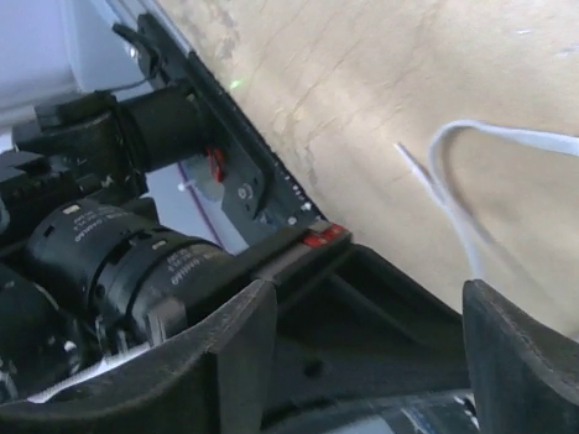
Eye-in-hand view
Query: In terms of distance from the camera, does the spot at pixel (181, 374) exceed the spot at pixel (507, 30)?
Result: No
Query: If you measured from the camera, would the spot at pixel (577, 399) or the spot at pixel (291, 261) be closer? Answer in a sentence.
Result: The spot at pixel (577, 399) is closest.
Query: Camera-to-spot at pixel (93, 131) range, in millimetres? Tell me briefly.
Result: 403 mm or so.
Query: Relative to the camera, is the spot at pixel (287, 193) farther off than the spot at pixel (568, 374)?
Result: Yes
